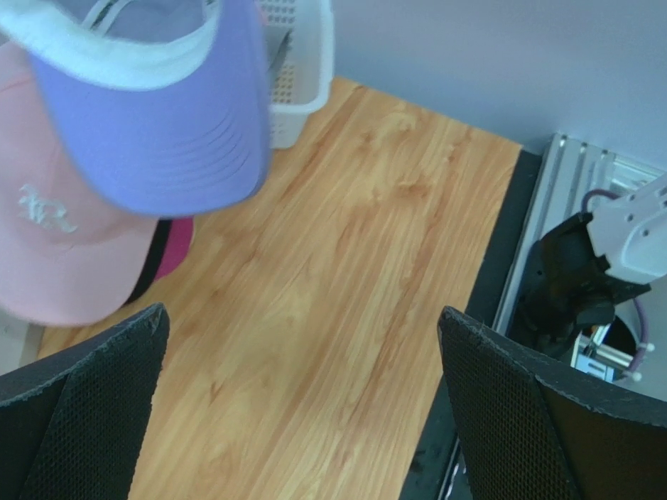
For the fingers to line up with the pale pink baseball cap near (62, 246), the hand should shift 21.0 cm to the left.
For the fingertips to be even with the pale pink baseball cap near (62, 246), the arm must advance 18.0 cm.
